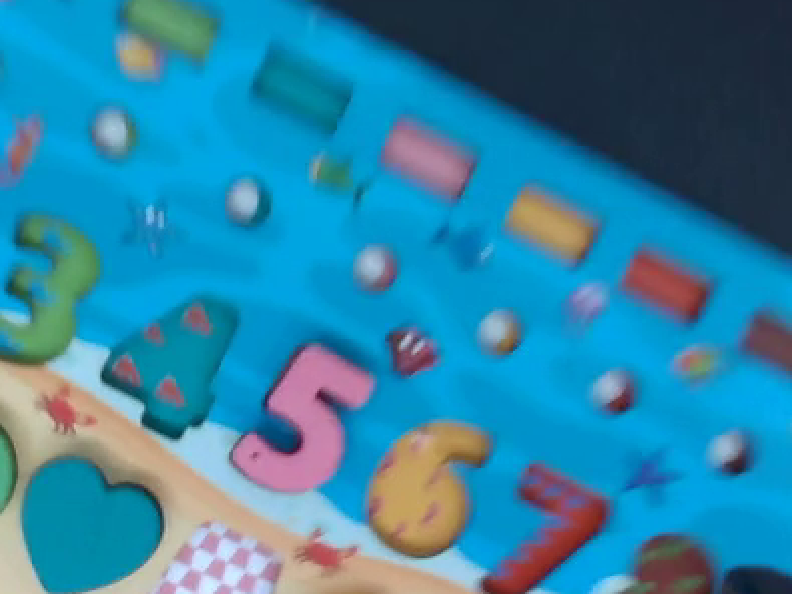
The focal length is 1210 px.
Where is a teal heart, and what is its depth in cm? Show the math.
Pixel: (91, 532)
Edge pixels: (27, 540), (152, 498)
Apparent span = √((152 − 27)² + (540 − 498)²) = 132 px
Actual span ≈ 3.4 cm
Depth = focal length × actual span ÷ apparent span = 1210 × 3.4 ÷ 132 = 31.2 cm
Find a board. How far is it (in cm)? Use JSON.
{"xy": [127, 306], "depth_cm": 32.4}
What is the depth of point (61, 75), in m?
0.32
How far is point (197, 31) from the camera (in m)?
0.33
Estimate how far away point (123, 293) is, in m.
0.32
